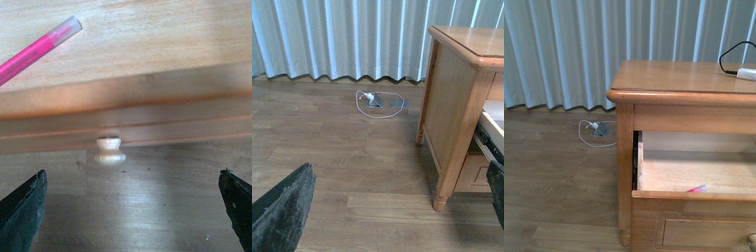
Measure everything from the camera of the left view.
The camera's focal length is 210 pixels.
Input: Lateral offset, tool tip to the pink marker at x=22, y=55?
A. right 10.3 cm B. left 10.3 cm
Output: B
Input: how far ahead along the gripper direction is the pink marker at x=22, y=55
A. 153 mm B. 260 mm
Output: A
